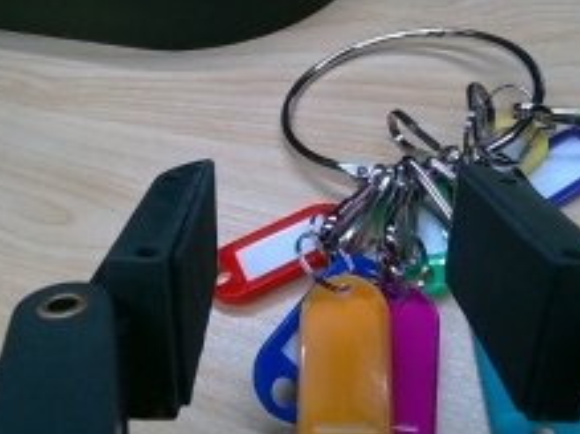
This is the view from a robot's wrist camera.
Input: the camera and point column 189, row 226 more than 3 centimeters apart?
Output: yes
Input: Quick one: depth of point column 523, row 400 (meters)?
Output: Maybe 0.080 meters.
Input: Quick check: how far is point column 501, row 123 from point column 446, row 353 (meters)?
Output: Best guess: 0.078 meters.
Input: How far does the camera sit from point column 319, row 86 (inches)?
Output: About 8.7 inches.
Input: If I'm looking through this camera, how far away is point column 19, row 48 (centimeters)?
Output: Depth: 27.0 centimeters.
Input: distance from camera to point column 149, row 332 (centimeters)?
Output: About 7.5 centimeters.
